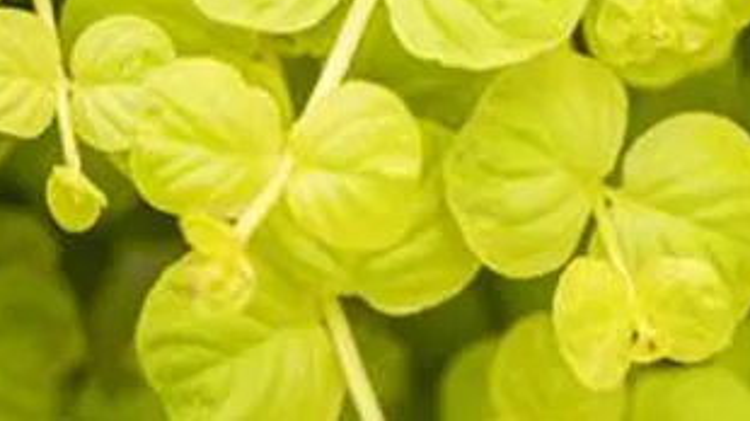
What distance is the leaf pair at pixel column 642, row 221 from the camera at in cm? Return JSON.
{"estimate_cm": 43.0}
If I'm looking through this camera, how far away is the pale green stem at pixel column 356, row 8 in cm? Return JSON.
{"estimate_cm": 41.9}
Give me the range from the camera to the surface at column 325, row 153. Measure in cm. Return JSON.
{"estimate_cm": 41.1}
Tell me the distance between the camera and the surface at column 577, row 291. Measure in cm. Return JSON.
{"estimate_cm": 41.5}
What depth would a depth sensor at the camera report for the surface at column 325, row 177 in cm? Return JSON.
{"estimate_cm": 41.1}
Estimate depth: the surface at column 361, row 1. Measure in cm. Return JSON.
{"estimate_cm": 42.0}
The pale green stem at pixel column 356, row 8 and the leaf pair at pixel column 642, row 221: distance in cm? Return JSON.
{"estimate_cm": 4.0}
